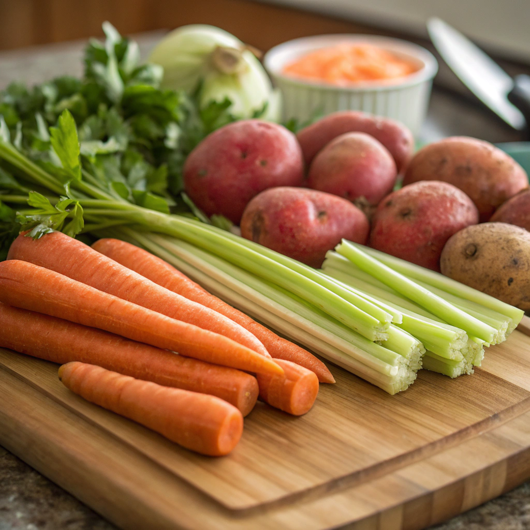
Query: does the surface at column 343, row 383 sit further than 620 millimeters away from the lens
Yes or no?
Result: no
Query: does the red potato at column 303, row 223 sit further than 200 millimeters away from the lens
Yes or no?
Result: yes
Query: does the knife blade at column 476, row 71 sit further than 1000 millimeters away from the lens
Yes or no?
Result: no
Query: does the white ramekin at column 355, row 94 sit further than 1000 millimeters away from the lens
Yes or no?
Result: no
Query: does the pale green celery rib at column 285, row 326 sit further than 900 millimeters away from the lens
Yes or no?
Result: no
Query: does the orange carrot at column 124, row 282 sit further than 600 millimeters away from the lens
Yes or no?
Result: no
